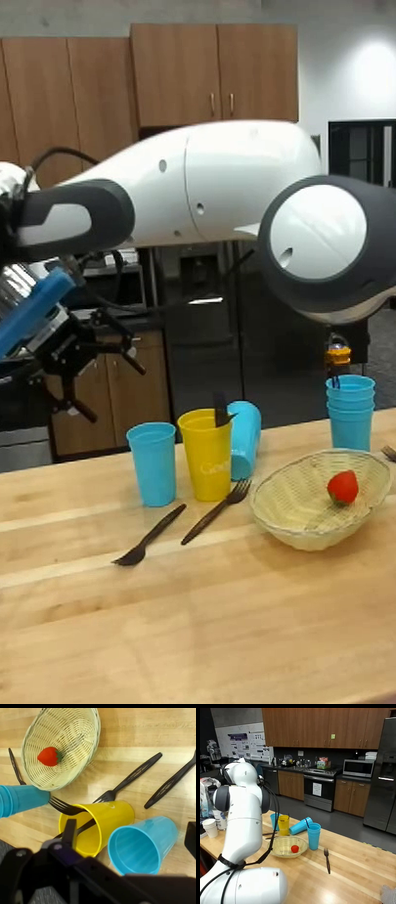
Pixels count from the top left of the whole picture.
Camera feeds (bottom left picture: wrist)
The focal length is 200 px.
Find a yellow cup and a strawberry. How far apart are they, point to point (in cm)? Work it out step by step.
Yellow cup: pixel (115, 817), depth ≈ 32.4 cm
Strawberry: pixel (48, 757), depth ≈ 44.7 cm
Offset across the image ≈ 18.8 cm
Depth offset = 44.7 − 32.4 = 12.3 cm
Straight-line distance = √(offset across the image² + depth offset²) = √(18.8² + 12.3²) = 22.5 cm
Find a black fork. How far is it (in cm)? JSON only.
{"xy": [189, 764], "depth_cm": 30.8}
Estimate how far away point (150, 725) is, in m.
0.335
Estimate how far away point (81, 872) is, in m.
0.086
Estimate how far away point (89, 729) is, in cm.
40.8
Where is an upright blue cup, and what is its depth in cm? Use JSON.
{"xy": [162, 833], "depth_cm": 27.5}
